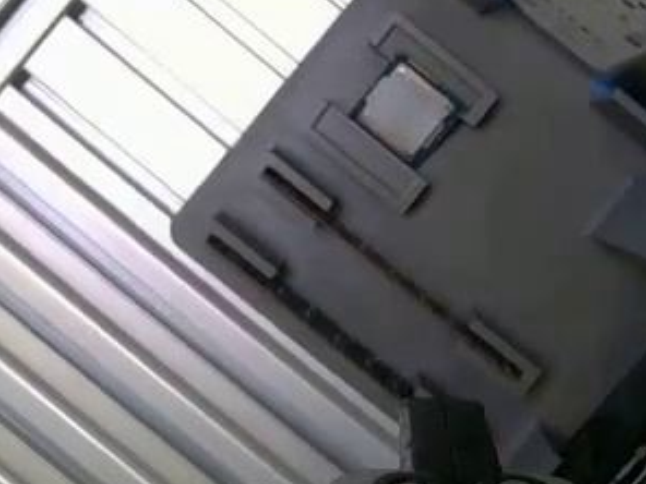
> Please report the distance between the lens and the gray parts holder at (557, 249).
approximately 366 millimeters
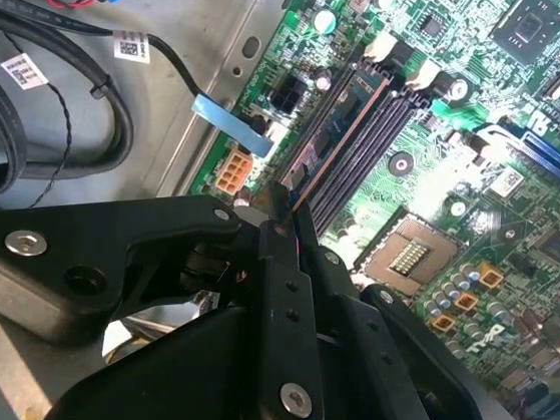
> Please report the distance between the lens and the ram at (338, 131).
approximately 173 millimeters
